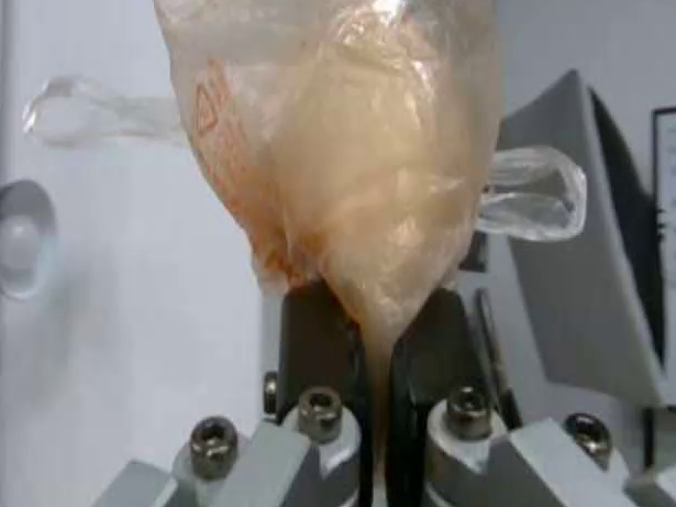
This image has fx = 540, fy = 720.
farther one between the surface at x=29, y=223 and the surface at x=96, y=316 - the surface at x=96, y=316
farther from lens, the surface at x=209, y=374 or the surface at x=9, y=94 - the surface at x=9, y=94
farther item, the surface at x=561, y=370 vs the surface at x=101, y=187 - the surface at x=561, y=370
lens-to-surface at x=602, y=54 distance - 255cm
